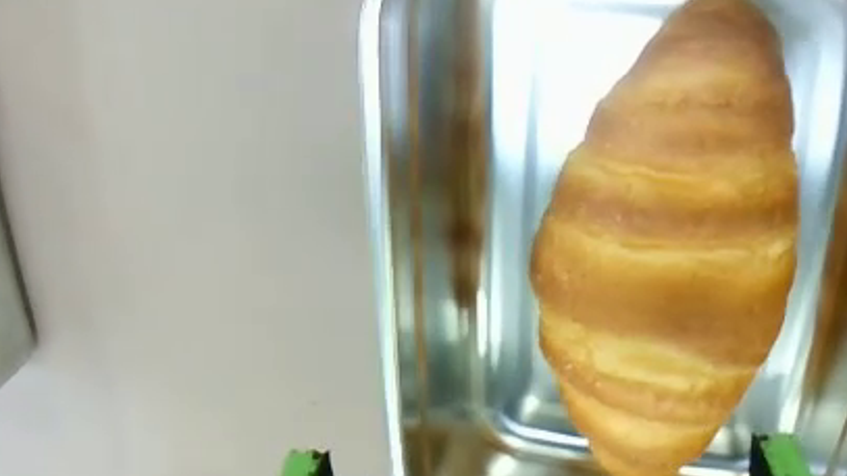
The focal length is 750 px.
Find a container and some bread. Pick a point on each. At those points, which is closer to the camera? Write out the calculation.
Container: at (425, 179), depth ≈ 18.9 cm
Bread: at (671, 233), depth ≈ 16.7 cm
Depths: 16.7 < 18.9
Closer to the camera: bread
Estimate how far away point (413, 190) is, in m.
0.183
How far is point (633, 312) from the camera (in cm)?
17.4
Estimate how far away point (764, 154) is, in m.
0.163
